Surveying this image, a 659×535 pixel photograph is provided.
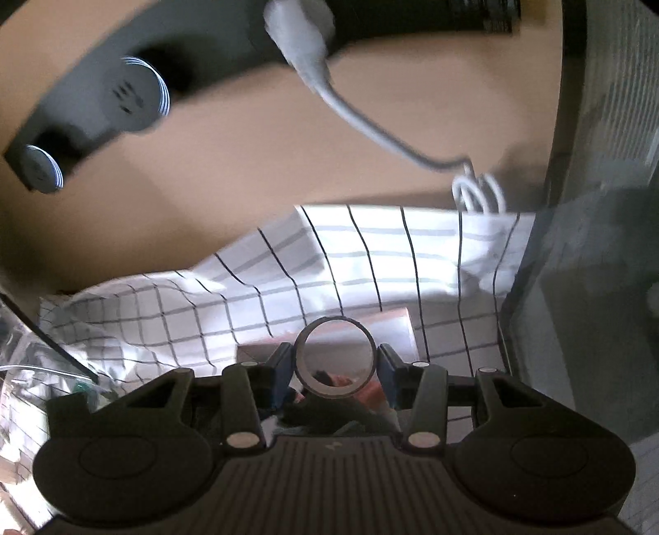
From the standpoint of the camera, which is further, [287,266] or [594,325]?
[287,266]

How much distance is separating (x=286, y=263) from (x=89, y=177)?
0.789 feet

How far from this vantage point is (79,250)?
0.32 metres

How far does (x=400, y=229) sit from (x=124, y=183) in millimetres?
276

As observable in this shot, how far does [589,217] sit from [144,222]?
0.39 m

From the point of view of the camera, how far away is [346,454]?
52mm

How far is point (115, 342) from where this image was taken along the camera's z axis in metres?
0.40

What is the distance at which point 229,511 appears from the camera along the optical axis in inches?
1.41

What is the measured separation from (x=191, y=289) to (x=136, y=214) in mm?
109

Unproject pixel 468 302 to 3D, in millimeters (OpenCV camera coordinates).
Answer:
(157, 31, 332)

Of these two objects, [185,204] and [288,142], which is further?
[185,204]

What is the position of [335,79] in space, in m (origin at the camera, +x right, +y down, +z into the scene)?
(0.000, -0.138, 0.183)

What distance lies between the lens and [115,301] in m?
0.37

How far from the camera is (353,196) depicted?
266 mm

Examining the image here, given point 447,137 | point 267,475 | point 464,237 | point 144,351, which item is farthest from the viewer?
point 144,351

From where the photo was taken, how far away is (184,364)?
371mm

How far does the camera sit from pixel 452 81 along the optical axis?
0.18 m

